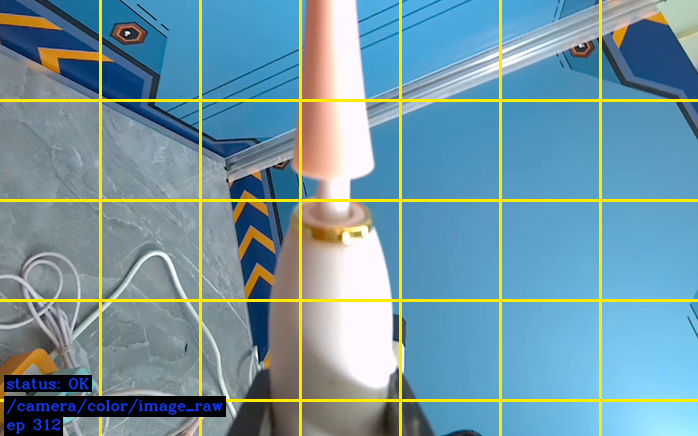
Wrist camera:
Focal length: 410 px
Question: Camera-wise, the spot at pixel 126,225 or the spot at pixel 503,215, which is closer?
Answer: the spot at pixel 126,225

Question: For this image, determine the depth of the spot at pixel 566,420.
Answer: 0.749 m

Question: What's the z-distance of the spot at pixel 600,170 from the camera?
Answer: 0.771 m

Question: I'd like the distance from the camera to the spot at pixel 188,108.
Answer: 0.728 m

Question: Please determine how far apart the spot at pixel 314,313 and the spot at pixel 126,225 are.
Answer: 0.598 m

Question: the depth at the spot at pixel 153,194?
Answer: 0.659 m

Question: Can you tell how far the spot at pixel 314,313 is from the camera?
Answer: 0.077 m

